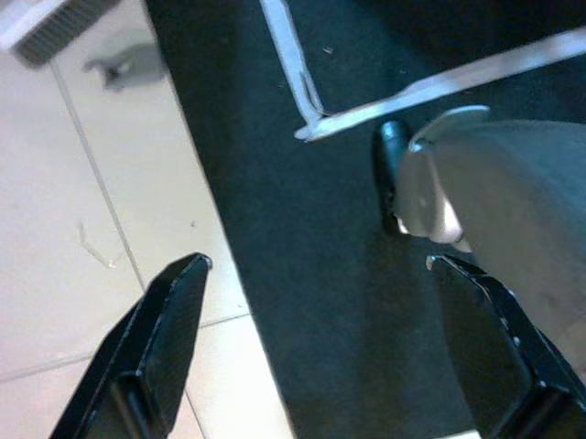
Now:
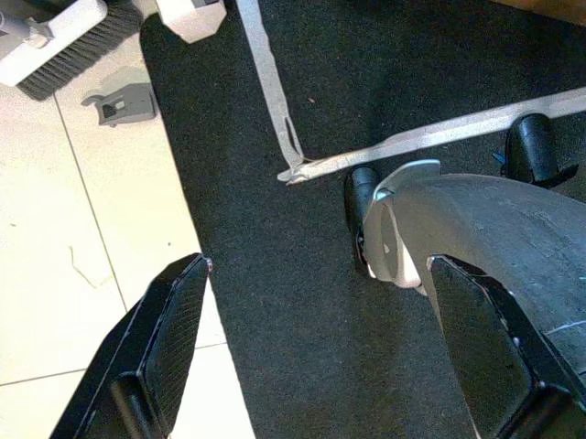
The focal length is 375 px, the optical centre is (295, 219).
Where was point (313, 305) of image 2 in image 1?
[339, 266]
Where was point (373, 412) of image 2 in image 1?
[405, 373]
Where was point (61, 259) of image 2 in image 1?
[70, 238]
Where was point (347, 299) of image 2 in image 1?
[374, 258]
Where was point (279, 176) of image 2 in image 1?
[297, 134]
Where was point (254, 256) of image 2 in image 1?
[275, 220]
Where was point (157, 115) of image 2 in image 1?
[165, 77]
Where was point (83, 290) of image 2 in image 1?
[96, 270]
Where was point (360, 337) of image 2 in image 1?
[389, 297]
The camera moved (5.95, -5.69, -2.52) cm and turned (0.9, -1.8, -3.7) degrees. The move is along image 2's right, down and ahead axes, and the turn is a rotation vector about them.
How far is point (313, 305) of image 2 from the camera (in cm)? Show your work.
Same point in image 1: (339, 266)
Lens distortion: small
With the camera's turn undone = (339, 266) rotated by (-0.9, 1.8, 3.7) degrees = (348, 275)
Parallax in x = 348 − 313 = 35 px
Pixels from centre = 348 − 295 = 53 px
Depth = (focal length × move right − pixels from centre × move ahead) ÷ parallax = (375 × 5.95 − 53 × (-2.52)) ÷ 35 = (2231.25 − (-133.56)) ÷ 35 = 2364.81 ÷ 35 = 67.6 cm
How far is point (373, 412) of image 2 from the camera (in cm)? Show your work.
Same point in image 1: (405, 373)
Lens distortion: small
With the camera's turn undone = (405, 373) rotated by (-0.9, 1.8, 3.7) degrees = (408, 389)
Parallax in x = 408 − 373 = 35 px
Pixels from centre = 408 − 295 = 113 px
Depth = (focal length × move right − pixels from centre × move ahead) ÷ parallax = (375 × 5.95 − 113 × (-2.52)) ÷ 35 = (2231.25 − (-284.76)) ÷ 35 = 2516.01 ÷ 35 = 71.9 cm
